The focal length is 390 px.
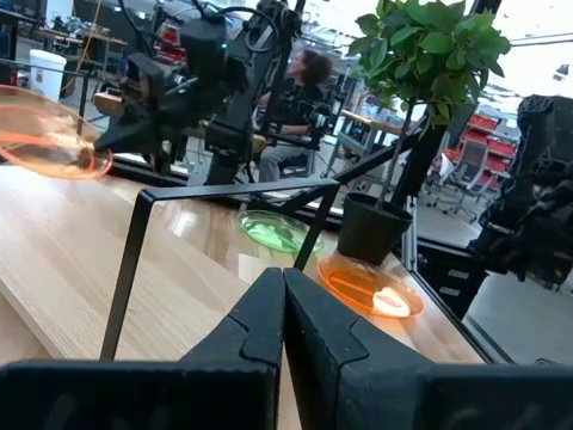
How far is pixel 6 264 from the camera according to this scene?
1.018 feet

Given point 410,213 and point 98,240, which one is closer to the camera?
point 98,240

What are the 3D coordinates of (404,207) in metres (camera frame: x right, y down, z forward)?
(0.230, -0.015, 0.789)

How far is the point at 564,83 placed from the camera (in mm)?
4040

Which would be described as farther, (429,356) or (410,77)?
(410,77)

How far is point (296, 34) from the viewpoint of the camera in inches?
30.28

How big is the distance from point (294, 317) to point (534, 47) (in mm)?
4885

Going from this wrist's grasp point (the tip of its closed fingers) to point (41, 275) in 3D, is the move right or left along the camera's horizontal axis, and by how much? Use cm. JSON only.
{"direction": "left", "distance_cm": 21.2}

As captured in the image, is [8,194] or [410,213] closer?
[8,194]

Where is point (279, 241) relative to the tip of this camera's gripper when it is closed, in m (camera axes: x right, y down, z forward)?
(-0.013, 0.025, 0.543)

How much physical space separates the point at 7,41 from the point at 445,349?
519.2 centimetres

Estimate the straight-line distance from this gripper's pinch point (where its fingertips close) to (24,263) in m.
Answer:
0.314

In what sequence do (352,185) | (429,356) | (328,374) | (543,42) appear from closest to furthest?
(328,374), (429,356), (352,185), (543,42)

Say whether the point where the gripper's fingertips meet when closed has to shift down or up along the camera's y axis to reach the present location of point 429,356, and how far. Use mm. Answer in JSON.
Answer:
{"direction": "down", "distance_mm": 148}

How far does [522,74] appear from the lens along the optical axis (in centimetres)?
408.5

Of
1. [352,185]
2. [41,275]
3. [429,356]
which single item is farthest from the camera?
[352,185]

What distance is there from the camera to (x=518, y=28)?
3962 mm

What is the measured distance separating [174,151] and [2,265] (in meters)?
0.305

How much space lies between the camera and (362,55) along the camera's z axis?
0.606 m

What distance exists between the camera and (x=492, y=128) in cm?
408.4

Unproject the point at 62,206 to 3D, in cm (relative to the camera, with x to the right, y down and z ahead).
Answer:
(-26.9, -1.1, 44.0)

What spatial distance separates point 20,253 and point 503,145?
453.3 cm

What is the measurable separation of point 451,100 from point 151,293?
1.563ft

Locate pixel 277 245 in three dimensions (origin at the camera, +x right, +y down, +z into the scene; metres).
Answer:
(-0.016, 0.050, 0.634)

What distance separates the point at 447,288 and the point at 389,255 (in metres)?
0.186

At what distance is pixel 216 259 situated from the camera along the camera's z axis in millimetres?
531

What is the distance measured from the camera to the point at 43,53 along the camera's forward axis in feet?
13.259
